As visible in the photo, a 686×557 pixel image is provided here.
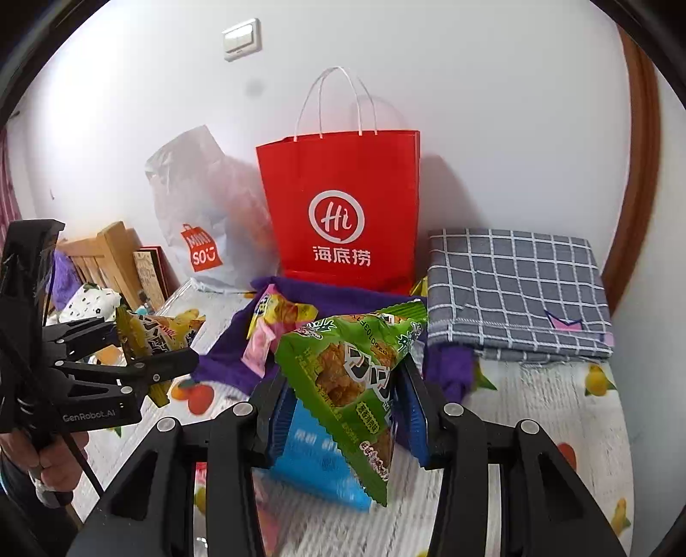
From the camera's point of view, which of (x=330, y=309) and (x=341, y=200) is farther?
(x=330, y=309)

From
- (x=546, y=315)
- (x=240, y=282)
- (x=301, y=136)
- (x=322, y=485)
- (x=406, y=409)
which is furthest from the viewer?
(x=240, y=282)

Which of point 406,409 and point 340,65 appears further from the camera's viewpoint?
point 340,65

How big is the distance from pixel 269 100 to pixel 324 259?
32.8cm

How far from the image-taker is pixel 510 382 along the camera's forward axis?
291mm

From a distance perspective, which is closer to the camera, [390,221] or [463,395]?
[463,395]

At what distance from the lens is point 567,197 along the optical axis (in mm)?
340

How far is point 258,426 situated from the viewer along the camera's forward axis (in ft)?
0.228

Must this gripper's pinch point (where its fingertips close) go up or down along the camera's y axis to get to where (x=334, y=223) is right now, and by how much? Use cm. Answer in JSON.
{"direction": "up", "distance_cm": 13.4}

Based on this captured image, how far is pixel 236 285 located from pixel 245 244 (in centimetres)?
9.2

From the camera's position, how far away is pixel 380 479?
8.1 centimetres

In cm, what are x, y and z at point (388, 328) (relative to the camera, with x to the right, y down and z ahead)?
(1.6, 1.5, 10.4)

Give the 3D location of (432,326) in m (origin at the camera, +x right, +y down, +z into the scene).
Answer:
(0.110, 0.045, 0.331)

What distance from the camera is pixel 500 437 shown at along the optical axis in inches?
2.43

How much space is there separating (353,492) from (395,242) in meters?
0.309

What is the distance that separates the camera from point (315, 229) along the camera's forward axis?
0.383 meters

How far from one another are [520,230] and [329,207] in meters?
0.352

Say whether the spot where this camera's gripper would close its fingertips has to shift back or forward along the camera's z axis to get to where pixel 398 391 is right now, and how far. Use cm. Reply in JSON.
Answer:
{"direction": "back", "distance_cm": 2.9}

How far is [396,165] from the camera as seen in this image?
11.67 inches

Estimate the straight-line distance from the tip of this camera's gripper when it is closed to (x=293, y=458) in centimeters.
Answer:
13.8

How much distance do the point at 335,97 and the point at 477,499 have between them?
50.0 centimetres

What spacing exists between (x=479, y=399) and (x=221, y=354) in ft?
1.142

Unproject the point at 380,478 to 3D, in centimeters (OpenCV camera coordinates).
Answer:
(1.2, 7.0, 8.1)

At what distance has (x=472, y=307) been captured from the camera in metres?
0.332

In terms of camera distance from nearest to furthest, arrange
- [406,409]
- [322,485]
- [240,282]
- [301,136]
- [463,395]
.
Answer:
[406,409] → [322,485] → [463,395] → [301,136] → [240,282]

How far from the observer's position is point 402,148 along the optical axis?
0.282m

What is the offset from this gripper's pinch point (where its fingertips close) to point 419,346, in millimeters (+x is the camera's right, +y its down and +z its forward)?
(93, 36, 209)
